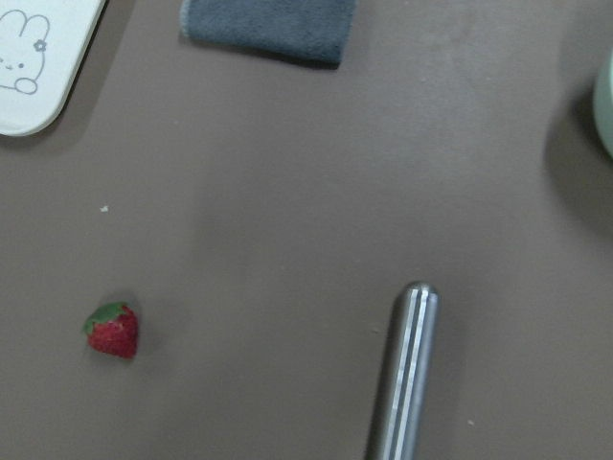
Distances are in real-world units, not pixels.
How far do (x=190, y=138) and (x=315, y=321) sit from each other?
0.516ft

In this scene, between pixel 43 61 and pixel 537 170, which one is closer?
pixel 537 170

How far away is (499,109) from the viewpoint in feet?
1.027

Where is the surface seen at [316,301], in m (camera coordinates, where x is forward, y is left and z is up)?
(0.297, -0.006, -0.049)

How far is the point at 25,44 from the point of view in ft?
1.095

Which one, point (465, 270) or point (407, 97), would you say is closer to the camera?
point (465, 270)

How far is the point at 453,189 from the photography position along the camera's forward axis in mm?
306

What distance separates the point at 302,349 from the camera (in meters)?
0.293

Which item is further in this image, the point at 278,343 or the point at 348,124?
the point at 348,124

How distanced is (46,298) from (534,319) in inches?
12.98

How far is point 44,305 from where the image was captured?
0.304 metres

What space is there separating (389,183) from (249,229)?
10.2 cm

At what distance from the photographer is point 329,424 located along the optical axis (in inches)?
11.19

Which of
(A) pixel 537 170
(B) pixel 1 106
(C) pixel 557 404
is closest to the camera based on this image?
(C) pixel 557 404

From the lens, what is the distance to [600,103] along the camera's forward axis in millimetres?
275

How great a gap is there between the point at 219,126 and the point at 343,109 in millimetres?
90

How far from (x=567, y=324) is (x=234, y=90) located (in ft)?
0.915

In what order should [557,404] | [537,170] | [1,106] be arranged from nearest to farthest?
1. [557,404]
2. [537,170]
3. [1,106]

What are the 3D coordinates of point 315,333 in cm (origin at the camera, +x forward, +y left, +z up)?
(29.4, -0.5, -6.9)

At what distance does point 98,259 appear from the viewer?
12.13 inches

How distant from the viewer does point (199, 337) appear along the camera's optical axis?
297mm

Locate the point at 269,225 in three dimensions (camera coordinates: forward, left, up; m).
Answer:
(0.307, 0.026, 0.002)

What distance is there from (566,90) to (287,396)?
28.6cm
